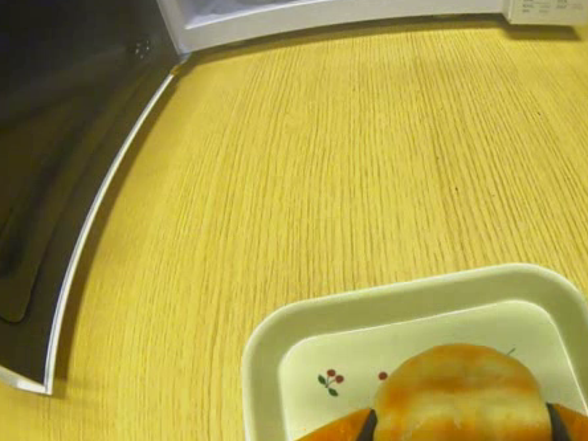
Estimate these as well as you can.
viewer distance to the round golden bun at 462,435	10 cm
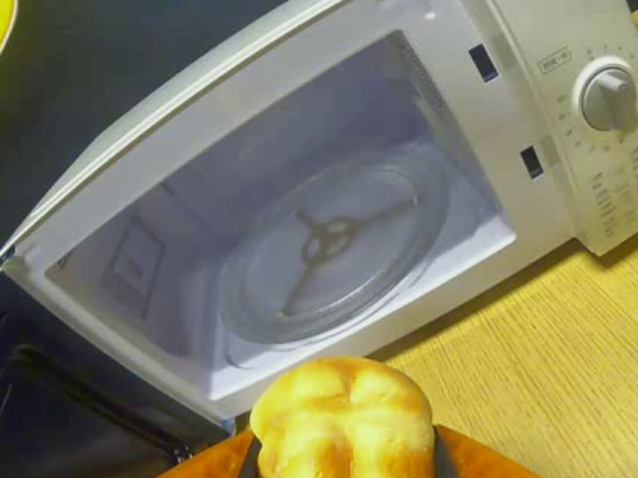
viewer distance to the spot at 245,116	22 cm
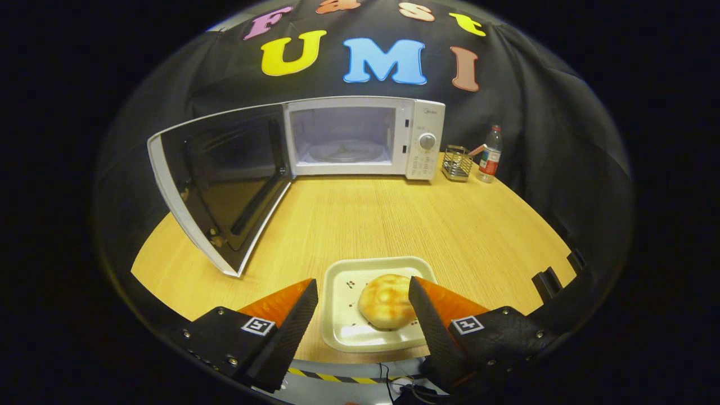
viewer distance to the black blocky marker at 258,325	6 cm
